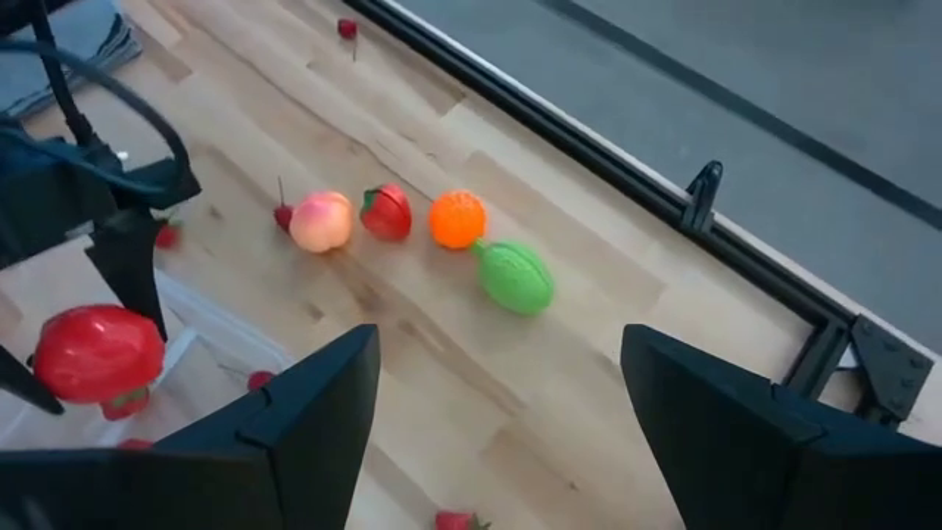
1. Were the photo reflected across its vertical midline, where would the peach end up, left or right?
Right
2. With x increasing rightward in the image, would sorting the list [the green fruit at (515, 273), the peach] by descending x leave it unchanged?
Yes
